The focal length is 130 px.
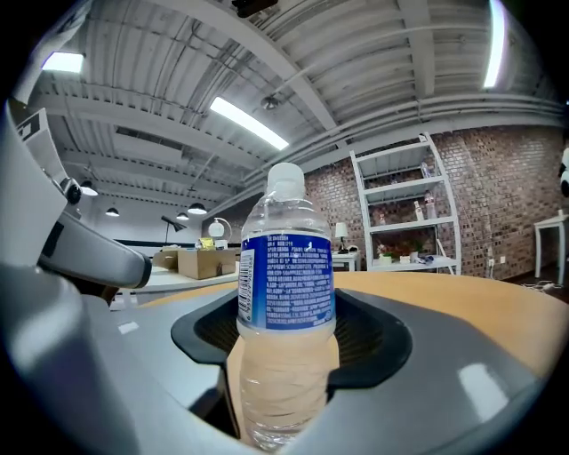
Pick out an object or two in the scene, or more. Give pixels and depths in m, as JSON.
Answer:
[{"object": "bottle", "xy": [284, 294], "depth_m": 0.055}]

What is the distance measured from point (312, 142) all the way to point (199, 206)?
3.10m

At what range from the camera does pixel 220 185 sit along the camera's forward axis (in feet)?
13.19

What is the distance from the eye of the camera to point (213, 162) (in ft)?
9.13

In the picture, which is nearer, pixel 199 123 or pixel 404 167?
pixel 404 167

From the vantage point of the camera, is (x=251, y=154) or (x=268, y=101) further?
(x=251, y=154)

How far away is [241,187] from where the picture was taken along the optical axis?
167.42 inches

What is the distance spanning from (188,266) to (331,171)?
96.58 inches

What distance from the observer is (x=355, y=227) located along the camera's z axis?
1.95 m

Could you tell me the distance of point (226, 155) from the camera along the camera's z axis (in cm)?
233.8

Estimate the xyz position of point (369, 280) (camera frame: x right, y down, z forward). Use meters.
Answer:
(0.342, 0.228, 0.477)

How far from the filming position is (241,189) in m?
4.24

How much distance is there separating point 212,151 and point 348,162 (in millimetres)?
2452

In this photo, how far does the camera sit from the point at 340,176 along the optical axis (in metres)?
2.15

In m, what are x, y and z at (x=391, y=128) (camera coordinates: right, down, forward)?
(1.712, -1.583, 1.545)

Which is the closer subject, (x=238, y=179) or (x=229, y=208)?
(x=238, y=179)

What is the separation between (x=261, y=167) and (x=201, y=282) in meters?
2.67

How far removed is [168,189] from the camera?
381.1 cm
